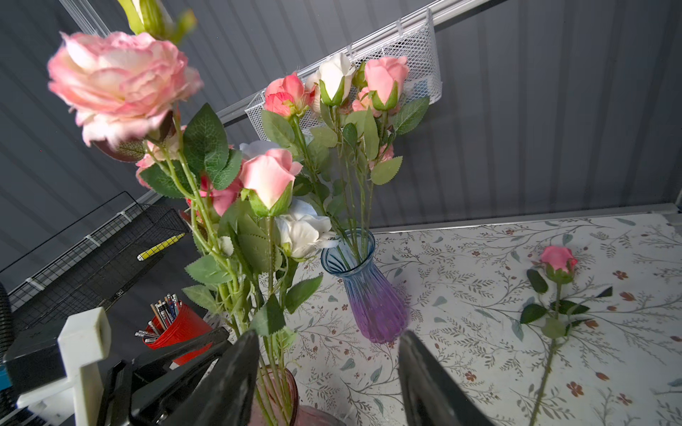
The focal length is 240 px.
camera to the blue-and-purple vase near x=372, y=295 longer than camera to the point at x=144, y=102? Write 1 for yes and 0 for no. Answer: 1
